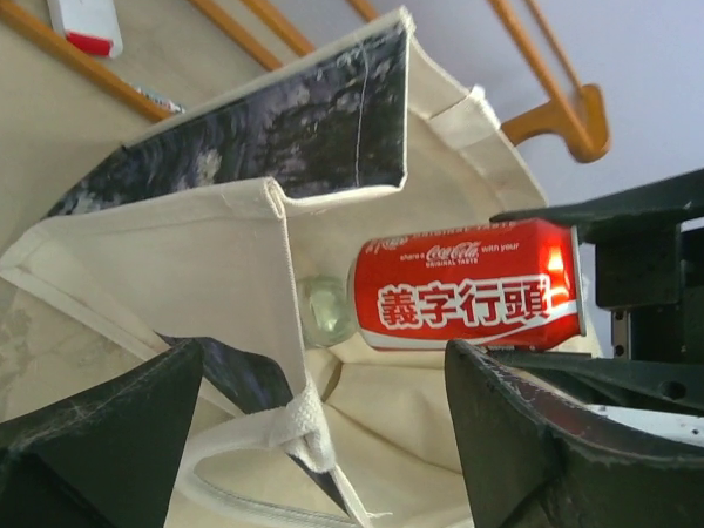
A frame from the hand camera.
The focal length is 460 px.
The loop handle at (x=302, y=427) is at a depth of 16.3 cm.
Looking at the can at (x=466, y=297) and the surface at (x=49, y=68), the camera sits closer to the can at (x=466, y=297).
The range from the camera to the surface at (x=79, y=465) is 7.6 cm.
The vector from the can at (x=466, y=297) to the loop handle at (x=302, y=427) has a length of 9.7 cm.
